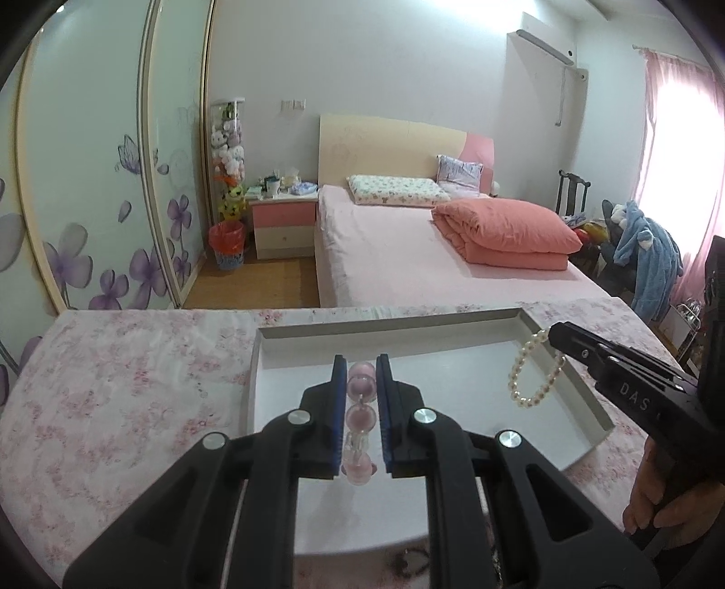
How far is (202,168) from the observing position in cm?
165.7

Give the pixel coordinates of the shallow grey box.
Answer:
(603, 419)

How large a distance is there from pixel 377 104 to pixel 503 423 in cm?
216.2

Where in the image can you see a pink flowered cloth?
[118,385]

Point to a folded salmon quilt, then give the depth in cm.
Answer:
(508, 234), 106.5 cm

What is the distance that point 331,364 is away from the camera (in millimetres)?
271

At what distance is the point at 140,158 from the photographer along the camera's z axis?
87.3cm

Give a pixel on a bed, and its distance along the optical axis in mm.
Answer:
(408, 254), 1178 mm

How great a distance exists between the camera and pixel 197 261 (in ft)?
5.627

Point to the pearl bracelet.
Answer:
(537, 369)

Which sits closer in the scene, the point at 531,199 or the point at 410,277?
the point at 410,277

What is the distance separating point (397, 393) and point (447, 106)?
2405 millimetres

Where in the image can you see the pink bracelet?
(361, 419)

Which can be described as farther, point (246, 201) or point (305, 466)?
point (246, 201)

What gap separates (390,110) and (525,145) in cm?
138.3

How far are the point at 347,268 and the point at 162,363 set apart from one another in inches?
32.92

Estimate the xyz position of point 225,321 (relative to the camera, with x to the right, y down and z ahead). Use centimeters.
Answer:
(-16.7, 3.2, 31.2)

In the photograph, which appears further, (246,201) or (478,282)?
(246,201)

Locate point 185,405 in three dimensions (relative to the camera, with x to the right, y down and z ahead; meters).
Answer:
(-0.166, 0.103, 0.210)

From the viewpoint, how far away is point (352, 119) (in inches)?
67.78

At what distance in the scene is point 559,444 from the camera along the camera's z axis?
0.633ft

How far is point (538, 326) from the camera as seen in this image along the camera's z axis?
0.297 metres

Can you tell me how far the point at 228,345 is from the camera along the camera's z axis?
0.920 ft
